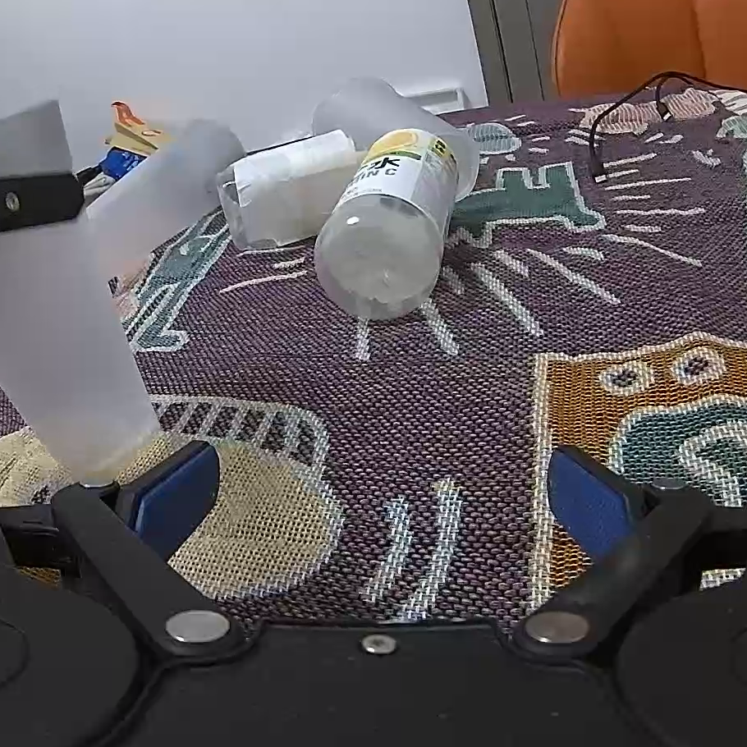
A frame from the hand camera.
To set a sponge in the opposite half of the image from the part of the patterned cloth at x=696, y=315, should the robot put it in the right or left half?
Left.
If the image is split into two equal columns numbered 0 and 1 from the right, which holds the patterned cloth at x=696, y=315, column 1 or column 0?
Column 0.
